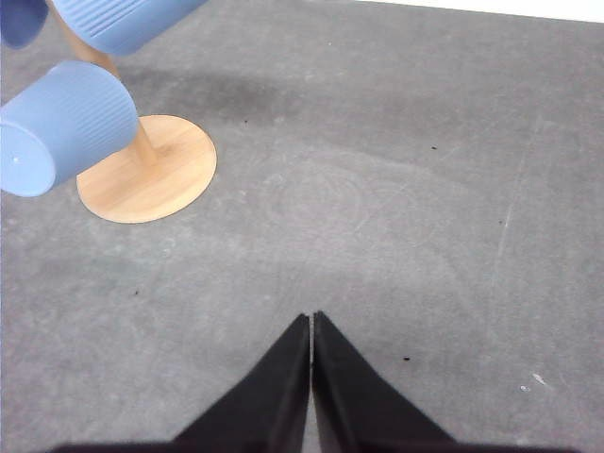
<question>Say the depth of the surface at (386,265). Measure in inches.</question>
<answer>It's 15.9 inches away.</answer>
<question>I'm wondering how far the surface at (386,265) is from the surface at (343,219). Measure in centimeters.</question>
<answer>About 6.6 centimeters, straight-line.</answer>
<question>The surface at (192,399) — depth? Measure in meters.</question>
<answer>The camera is 0.342 meters from the surface at (192,399).</answer>
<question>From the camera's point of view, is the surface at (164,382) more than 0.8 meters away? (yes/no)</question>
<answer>No.</answer>
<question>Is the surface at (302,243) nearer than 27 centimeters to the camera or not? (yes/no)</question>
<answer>No.</answer>
